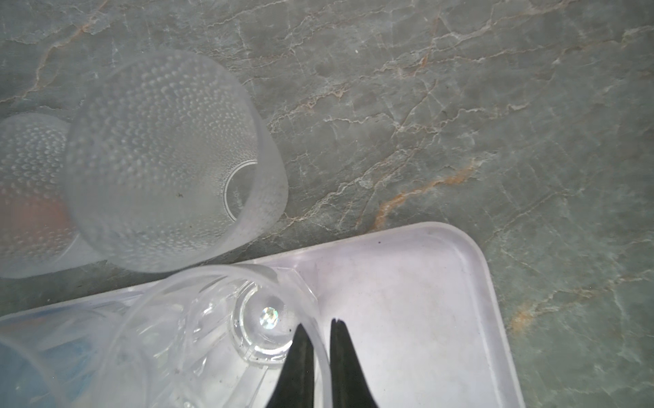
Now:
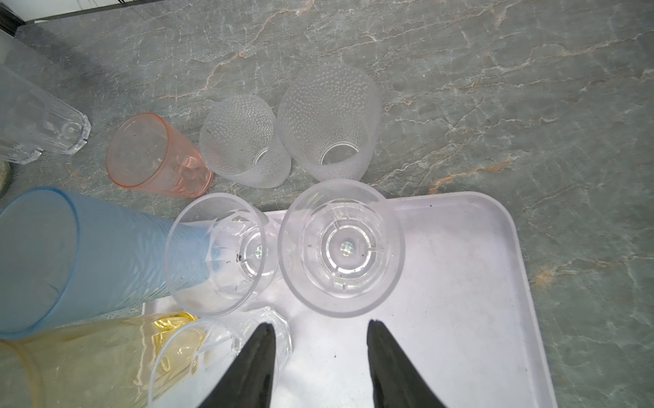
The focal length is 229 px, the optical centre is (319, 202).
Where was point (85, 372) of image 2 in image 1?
out of view
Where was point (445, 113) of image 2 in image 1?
[388, 106]
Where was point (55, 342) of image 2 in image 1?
out of view
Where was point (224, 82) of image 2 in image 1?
[64, 76]
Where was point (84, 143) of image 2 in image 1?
out of view
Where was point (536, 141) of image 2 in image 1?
[505, 137]
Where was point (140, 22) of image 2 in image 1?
out of view
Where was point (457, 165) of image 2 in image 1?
[409, 180]
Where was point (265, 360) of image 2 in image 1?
on the gripper
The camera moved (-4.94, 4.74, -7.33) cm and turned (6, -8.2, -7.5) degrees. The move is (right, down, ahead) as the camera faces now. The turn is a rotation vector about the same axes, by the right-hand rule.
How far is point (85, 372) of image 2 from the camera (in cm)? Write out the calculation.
Match in image 1: out of view, so can't triangulate
Depth by eye ≈ 14.1 cm
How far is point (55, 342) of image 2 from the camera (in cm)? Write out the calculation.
Match in image 1: out of view, so can't triangulate
Depth by eye ≈ 13.5 cm
